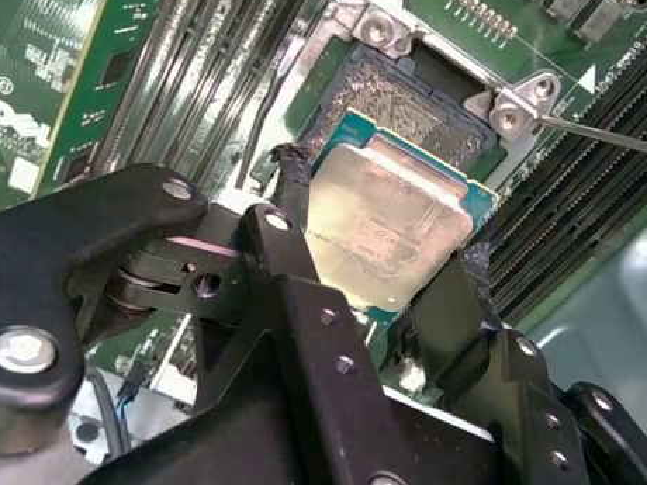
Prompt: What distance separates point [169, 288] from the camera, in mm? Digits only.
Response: 104

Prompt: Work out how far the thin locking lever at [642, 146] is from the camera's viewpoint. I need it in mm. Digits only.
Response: 125

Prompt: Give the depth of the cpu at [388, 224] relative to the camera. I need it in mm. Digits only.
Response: 144

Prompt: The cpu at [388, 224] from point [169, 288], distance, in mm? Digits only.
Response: 62

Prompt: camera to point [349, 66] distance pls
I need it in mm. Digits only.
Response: 162

